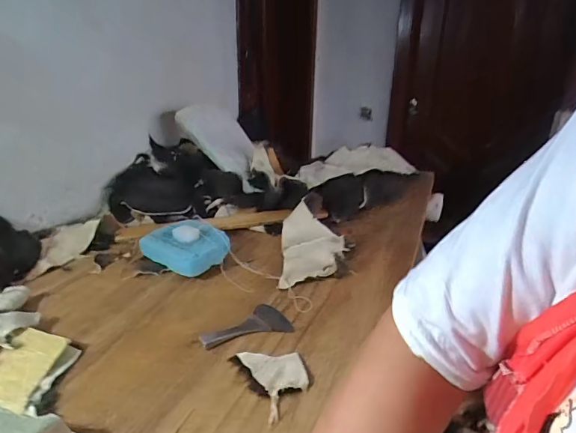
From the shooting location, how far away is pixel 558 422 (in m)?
0.187

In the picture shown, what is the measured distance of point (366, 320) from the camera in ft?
2.175

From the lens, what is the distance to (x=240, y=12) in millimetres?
1190

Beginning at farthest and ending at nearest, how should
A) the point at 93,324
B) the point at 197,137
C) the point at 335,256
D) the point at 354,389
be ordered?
the point at 197,137
the point at 335,256
the point at 93,324
the point at 354,389

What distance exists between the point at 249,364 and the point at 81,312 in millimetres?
310

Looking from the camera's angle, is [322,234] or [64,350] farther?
[322,234]

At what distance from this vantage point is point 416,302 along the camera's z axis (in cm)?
28.5

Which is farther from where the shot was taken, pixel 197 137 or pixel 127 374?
pixel 197 137

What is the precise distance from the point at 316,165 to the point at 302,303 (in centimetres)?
51.7

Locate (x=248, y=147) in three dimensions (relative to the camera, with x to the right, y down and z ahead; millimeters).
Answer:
(-106, -186, 1127)

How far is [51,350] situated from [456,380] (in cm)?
52.9

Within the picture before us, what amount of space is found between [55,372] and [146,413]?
5.78 inches

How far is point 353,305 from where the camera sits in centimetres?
70.3

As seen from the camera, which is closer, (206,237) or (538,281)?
(538,281)

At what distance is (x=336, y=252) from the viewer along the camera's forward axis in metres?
0.808

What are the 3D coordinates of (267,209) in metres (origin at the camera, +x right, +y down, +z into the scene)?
(-0.051, -0.018, 1.043)

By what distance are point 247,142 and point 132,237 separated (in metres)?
0.392

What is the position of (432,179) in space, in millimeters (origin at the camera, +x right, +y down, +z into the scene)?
(494, -126, 1428)

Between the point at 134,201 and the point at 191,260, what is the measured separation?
1.368ft

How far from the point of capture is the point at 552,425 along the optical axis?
7.43 inches

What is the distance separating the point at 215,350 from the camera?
0.593 meters

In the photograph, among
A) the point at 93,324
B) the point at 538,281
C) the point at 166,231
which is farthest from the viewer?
the point at 166,231

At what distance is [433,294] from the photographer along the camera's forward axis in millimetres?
275
